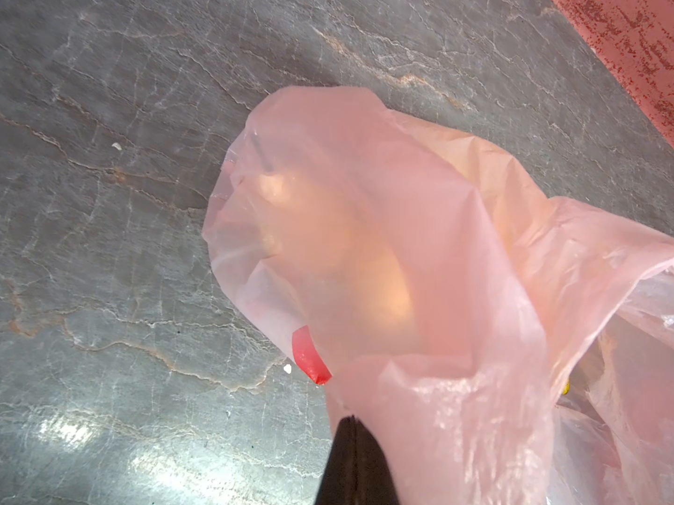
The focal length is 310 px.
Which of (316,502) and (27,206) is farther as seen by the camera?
(27,206)

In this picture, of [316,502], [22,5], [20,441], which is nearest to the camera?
[316,502]

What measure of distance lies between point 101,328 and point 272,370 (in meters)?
0.112

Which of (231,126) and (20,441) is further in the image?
(231,126)

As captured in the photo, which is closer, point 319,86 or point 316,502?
point 316,502

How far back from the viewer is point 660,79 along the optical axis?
17.71 inches

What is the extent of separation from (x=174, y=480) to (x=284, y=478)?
7.3cm

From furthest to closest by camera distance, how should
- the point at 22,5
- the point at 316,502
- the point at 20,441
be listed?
the point at 22,5
the point at 20,441
the point at 316,502

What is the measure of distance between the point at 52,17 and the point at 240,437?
0.297m

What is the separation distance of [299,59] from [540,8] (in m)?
0.367

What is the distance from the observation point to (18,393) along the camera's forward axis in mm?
194

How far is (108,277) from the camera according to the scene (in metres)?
0.216

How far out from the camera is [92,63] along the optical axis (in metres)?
0.229

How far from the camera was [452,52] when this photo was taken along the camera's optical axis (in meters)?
0.345

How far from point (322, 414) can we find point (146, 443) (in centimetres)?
11.8

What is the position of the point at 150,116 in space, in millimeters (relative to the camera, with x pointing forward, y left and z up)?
(236, 132, 91)

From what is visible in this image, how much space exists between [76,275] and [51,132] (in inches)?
3.48

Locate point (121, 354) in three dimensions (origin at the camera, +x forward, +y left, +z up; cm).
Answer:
(21.2, 13.8, -6.2)

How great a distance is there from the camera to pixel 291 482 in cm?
23.5

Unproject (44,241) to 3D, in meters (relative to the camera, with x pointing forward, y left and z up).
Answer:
(0.207, 0.180, 0.006)

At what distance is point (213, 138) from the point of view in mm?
249

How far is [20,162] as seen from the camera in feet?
0.685

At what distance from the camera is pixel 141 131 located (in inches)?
9.18
